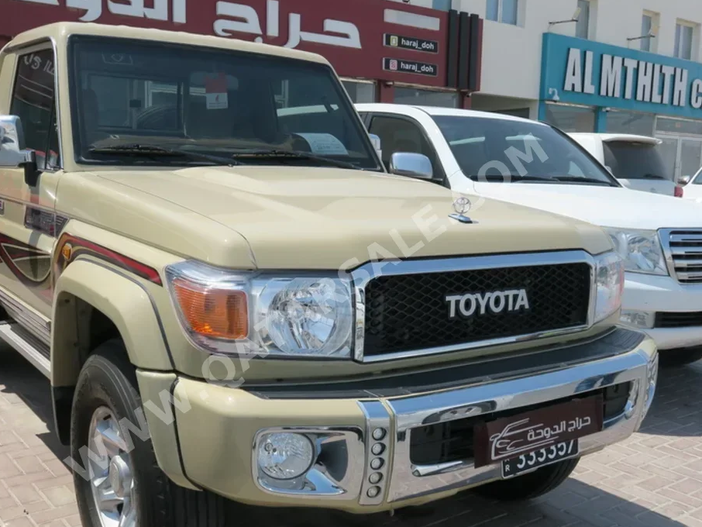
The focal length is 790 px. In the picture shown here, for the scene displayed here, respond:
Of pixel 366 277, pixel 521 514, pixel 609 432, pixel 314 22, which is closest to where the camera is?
pixel 366 277

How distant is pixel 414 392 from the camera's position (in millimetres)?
2321

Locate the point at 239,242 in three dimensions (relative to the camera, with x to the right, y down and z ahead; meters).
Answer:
(-0.32, -0.06, 2.26)

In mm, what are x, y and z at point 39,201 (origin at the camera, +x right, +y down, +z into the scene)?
(-1378, -272, 3429)

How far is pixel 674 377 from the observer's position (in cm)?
625

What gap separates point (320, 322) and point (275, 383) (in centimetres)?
22

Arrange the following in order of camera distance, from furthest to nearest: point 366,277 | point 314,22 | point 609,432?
point 314,22 > point 609,432 > point 366,277

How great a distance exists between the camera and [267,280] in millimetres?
2263

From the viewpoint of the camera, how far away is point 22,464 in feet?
12.7

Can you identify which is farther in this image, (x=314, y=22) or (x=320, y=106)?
(x=314, y=22)

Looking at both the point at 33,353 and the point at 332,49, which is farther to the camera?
the point at 332,49

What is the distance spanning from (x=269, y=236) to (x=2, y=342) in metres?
4.79

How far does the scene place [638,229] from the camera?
17.1ft

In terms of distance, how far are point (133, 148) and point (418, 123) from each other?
3.41 m

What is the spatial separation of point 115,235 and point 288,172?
951 millimetres

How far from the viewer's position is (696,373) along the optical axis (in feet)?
21.0

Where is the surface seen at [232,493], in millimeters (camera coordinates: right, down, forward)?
(-333, 643, 2157)

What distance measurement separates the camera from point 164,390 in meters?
2.25

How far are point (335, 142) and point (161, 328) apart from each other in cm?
194

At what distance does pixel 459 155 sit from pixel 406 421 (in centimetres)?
416

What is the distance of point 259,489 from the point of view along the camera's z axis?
216 centimetres

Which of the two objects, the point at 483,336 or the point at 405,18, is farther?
the point at 405,18

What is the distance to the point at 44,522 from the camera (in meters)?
3.29
